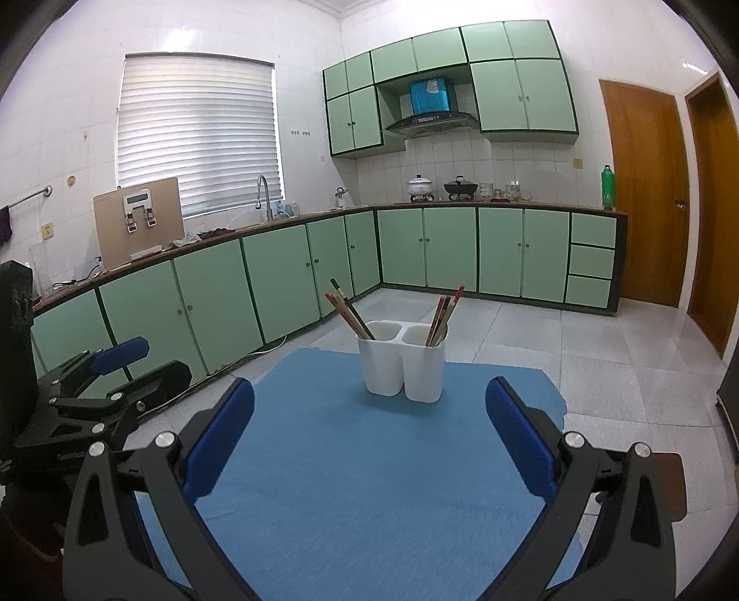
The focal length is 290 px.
From the viewpoint of this photo, the point at [180, 96] is four feet away.
Along the camera's viewing axis, the point at [148, 171] is four feet out.
The point at [175, 297] has a depth from the camera of four feet.
Comparing the blue mat at [370, 463] with the white two-compartment utensil holder at [402, 365], the nearer to the camera is the blue mat.
The distance from the camera to the point at [252, 129] is six feet.
The camera's distance to the point at [565, 230] comes out to five feet.
Relative to the camera, the point at [431, 273] sits at a depth of eight feet.
